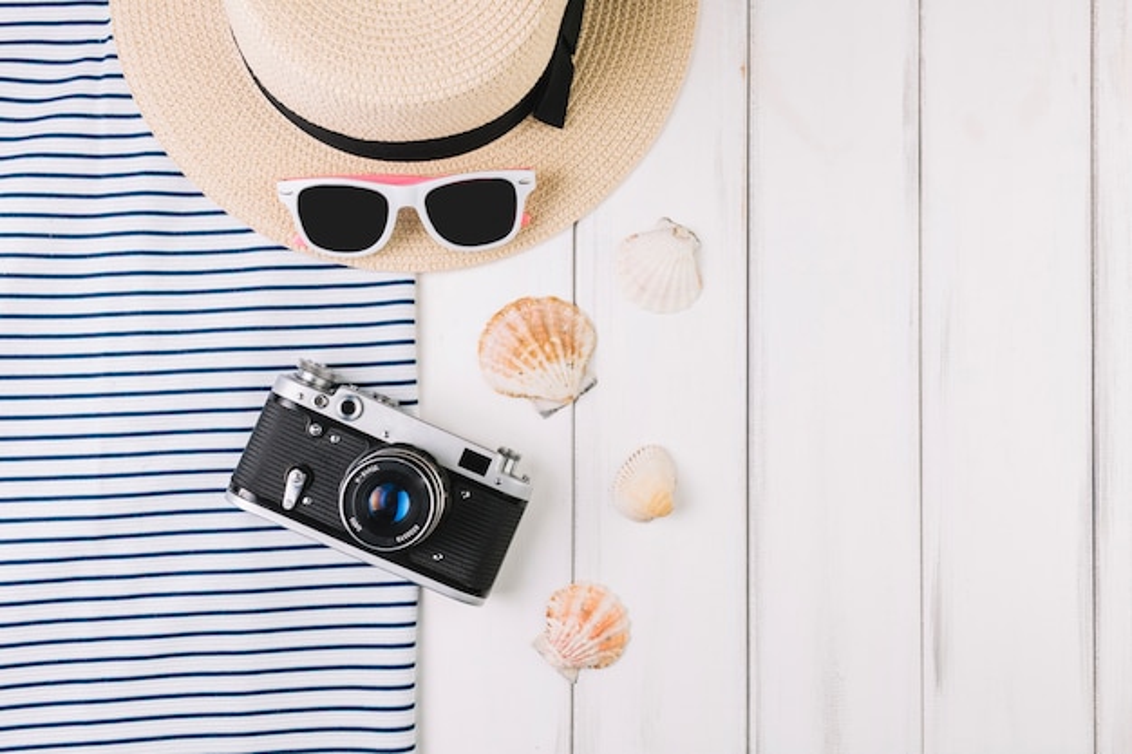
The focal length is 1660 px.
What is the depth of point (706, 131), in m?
0.92
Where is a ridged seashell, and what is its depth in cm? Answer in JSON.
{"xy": [539, 351], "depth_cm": 90.1}
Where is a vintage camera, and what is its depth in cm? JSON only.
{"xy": [380, 483], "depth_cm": 84.7}
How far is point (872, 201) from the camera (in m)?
0.93
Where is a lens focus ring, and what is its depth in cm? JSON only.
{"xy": [393, 498], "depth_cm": 85.1}
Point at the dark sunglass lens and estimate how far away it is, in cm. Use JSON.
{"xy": [472, 210], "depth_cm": 85.2}
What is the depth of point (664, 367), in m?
0.92
